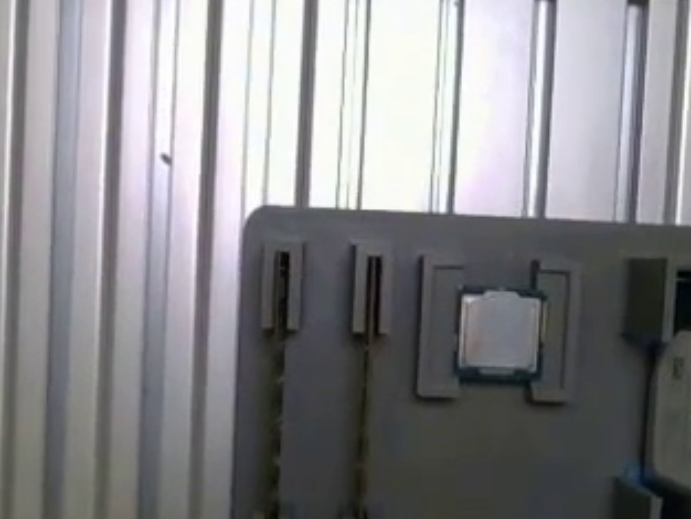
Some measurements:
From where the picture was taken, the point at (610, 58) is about 379 millimetres away.
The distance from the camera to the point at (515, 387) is 364 millimetres.
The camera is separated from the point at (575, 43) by 378 millimetres.
